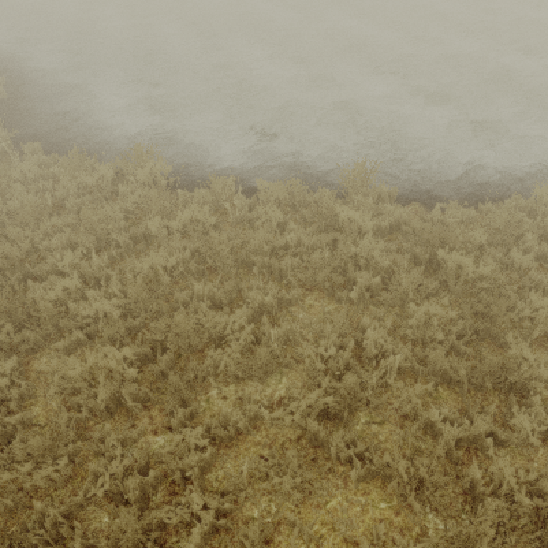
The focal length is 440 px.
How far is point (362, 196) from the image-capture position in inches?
287

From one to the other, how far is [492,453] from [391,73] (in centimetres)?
1186

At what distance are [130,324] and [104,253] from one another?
167cm

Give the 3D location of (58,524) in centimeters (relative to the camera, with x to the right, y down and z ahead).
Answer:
(-184, 214, 387)

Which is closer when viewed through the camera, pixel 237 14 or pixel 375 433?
pixel 375 433

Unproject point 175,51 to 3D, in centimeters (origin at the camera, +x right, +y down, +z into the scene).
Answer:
(-344, -788, 1551)

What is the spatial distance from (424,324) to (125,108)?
32.1ft

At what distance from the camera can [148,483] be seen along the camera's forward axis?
4009 millimetres

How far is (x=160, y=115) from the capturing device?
1112 cm

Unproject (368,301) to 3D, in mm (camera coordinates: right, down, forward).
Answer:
(1257, 358, 5725)

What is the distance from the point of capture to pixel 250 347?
5308 mm

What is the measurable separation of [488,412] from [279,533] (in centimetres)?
228

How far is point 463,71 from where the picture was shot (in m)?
12.5

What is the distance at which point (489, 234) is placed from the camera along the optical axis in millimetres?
6125

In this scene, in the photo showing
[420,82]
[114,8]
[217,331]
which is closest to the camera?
[217,331]

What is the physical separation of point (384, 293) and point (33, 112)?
35.1ft

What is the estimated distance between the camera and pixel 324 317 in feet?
17.3

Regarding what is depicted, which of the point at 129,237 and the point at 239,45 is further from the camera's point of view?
the point at 239,45

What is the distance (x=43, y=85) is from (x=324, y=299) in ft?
39.7

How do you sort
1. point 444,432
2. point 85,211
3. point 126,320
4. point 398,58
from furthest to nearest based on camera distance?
point 398,58
point 85,211
point 126,320
point 444,432

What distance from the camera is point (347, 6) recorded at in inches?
781

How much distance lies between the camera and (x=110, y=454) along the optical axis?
14.0ft
